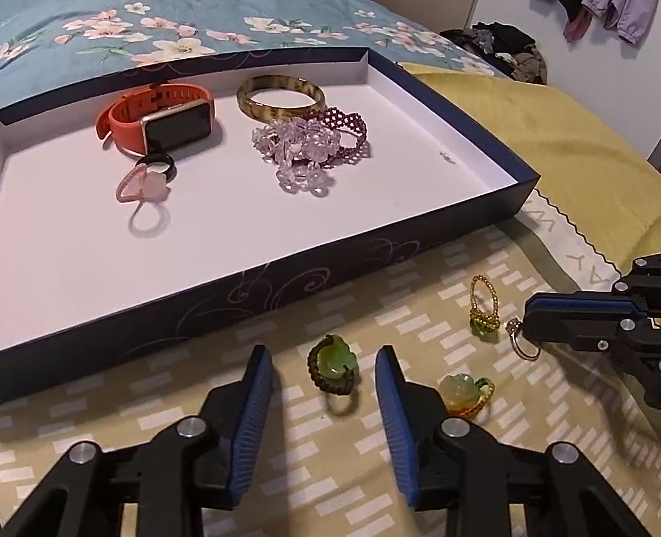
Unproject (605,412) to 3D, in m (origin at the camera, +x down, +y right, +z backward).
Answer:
(0.072, 0.137, -0.138)

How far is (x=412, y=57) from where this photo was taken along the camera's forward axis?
647 millimetres

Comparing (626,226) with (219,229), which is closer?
(219,229)

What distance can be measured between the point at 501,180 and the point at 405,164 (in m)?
0.065

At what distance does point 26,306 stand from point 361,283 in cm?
14.9

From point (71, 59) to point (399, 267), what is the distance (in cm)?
50.8

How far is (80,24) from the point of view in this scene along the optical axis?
449 mm

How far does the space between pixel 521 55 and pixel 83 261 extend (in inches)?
71.50

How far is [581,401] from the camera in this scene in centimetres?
14.0

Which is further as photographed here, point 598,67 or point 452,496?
point 598,67

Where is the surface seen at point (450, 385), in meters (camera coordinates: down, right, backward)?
(0.043, 0.044, -0.128)

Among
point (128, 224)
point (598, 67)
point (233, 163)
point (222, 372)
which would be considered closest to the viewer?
point (222, 372)

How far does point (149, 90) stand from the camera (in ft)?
0.671

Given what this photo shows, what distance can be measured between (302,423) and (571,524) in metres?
0.092

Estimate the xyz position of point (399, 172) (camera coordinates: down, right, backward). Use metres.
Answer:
(-0.058, 0.042, -0.220)

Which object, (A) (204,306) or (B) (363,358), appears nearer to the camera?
(A) (204,306)

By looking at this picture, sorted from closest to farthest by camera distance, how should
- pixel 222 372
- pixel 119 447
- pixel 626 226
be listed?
pixel 119 447 < pixel 222 372 < pixel 626 226

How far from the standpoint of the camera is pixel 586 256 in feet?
0.683

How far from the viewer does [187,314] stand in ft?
0.377

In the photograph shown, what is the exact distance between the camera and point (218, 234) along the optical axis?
16.3cm

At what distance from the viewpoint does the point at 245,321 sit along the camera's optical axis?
0.460 feet

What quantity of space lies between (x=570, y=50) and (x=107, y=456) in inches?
75.52

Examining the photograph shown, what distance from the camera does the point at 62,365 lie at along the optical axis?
99 millimetres
